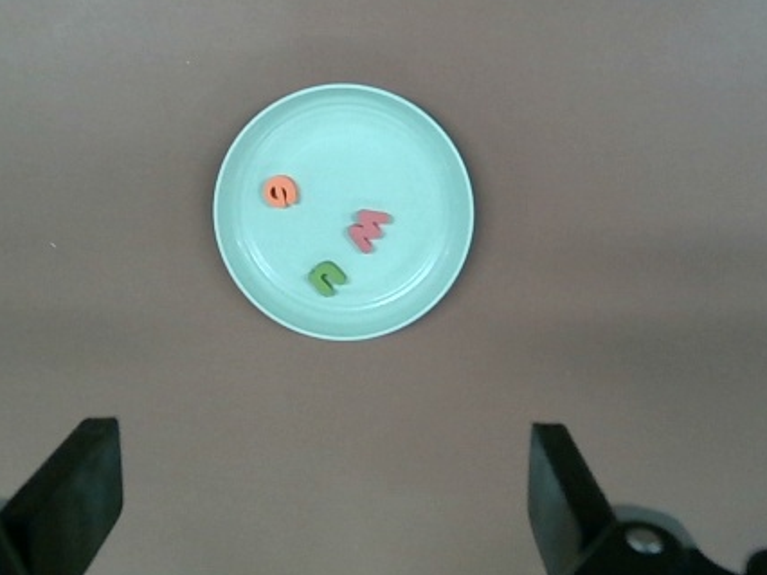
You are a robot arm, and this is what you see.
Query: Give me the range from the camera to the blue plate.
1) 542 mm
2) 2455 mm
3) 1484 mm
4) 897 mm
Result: 1)
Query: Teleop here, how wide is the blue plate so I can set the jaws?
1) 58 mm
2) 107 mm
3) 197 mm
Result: 3)
